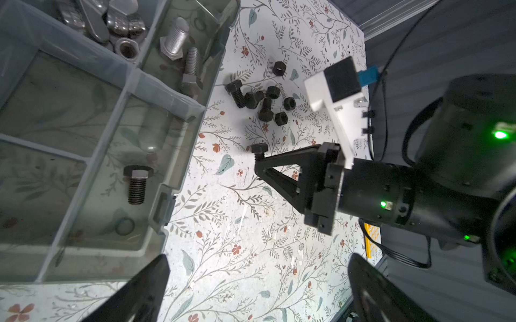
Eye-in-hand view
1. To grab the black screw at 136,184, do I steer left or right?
left
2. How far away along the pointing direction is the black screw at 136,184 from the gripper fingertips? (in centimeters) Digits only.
8.5
